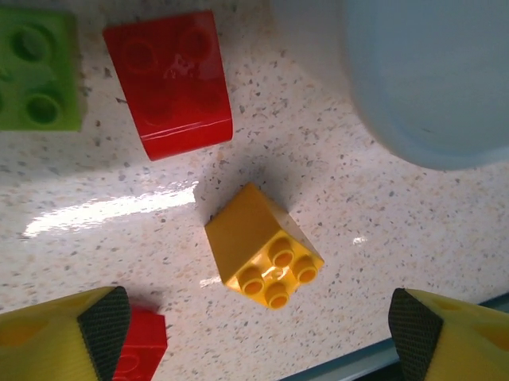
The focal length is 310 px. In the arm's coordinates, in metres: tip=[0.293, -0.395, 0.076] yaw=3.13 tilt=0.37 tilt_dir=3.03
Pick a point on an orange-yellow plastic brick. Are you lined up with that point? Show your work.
Orange-yellow plastic brick: pixel (264, 255)
Going straight down, the gripper lands at: (211, 204)
Gap right in the picture: about 0.011 m
Gap up in the picture: about -0.003 m
Picture right, in the arm's axes = (cos(yaw), sin(yaw)) = (cos(3.13), sin(3.13)) = (-1.000, 0.012)
Picture up, in the arm's axes = (-sin(yaw), cos(yaw)) = (-0.012, -1.000)
Move = gap right * picture right + gap up * picture up = 0.011 * (-1.000, 0.012) + (-0.003) * (-0.012, -1.000) = (-0.011, 0.003) m
Target = tip + move = (0.293, -0.395) + (-0.011, 0.003) = (0.282, -0.392) m
Length of the move = sqrt((-0.011)^2 + 0.003^2) = 0.011 m
Lined up (within 0.02 m)? 0.011 < 0.02, so yes
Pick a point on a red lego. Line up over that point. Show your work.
Red lego: pixel (167, 59)
Going straight down, the gripper lands at: (211, 204)
Gap right in the picture: about -0.014 m
Gap up in the picture: about 0.065 m
Picture right, in the arm's axes = (cos(yaw), sin(yaw)) = (cos(3.13), sin(3.13)) = (-1.000, 0.012)
Picture up, in the arm's axes = (-sin(yaw), cos(yaw)) = (-0.012, -1.000)
Move = gap right * picture right + gap up * picture up = -0.014 * (-1.000, 0.012) + 0.065 * (-0.012, -1.000) = (0.013, -0.065) m
Target = tip + move = (0.293, -0.395) + (0.013, -0.065) = (0.306, -0.460) m
Length of the move = sqrt(0.013^2 + (-0.065)^2) = 0.066 m
Lined up before the move (within 0.02 m)? 0.066 >= 0.02, so no
